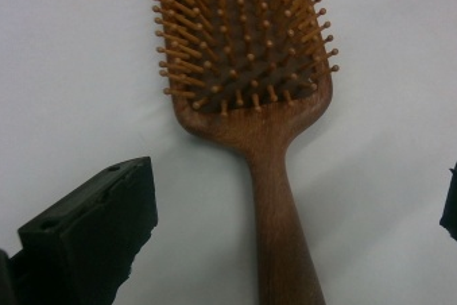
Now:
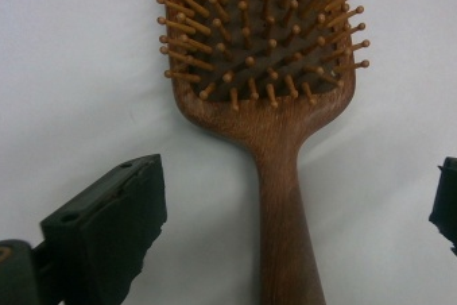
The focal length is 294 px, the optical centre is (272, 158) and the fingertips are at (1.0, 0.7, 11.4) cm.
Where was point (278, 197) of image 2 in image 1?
[269, 192]
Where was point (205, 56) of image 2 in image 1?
[198, 75]
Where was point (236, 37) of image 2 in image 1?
[222, 57]
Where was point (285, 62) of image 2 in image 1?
[266, 74]
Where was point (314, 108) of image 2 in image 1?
[296, 112]
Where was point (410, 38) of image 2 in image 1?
[381, 46]
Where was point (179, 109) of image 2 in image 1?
[179, 122]
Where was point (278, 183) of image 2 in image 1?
[268, 179]
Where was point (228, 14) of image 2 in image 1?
[215, 39]
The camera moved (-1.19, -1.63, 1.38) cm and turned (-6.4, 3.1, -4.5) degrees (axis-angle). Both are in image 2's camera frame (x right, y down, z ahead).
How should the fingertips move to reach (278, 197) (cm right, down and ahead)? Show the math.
Same point in image 1: (269, 192)
Lens distortion: small
Corrected for the turn = (269, 192) rotated by (6.4, -3.1, 4.5) degrees = (252, 158)
Disparity in y = 158 - 197 = -39 px
Pixels from centre = 158 - 158 = 0 px
Depth = (focal length * move down - pixels from centre * move ahead) / disparity = (294 * (-1.63) - 0 * 1.38) / (-39) = (-479.22 - 0) / (-39) = -479.22 / (-39) = 12.3 cm
Right of the camera = (x - centre x) * depth / focal length = (278 - 272) * 12.3 / 294 = 0.3 cm
Down from the camera = (y - centre y) * depth / focal length = (197 - 158) * 12.3 / 294 = 1.6 cm
From the fingertips = (right, down, depth) - fingertips = (0.3, 1.6, 12.3) - (1.0, 0.7, 11.4) = (-0.7, 0.9, 0.9) cm
Would closing now pinch that exact spot? maybe
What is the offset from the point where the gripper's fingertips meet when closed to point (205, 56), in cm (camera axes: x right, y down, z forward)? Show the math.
Same point in image 1: (198, 75)
Lens distortion: small
Corrected for the turn = (198, 75) rotated by (6.4, -3.1, 4.5) degrees = (186, 30)
Disparity in y = 30 - 56 = -26 px
Pixels from centre = 30 - 158 = -128 px
Depth = (focal length * move down - pixels from centre * move ahead) / disparity = (294 * (-1.63) - (-128) * 1.38) / (-26) = (-479.22 - (-176.64)) / (-26) = -302.58 / (-26) = 11.6 cm
Right of the camera = (x - centre x) * depth / focal length = (205 - 272) * 11.6 / 294 = -2.6 cm
Down from the camera = (y - centre y) * depth / focal length = (56 - 158) * 11.6 / 294 = -4.0 cm
From the fingertips = (right, down, depth) - fingertips = (-2.6, -4.0, 11.6) - (1.0, 0.7, 11.4) = (-3.6, -4.7, 0.2) cm
Would closing now pinch that exact spot? no
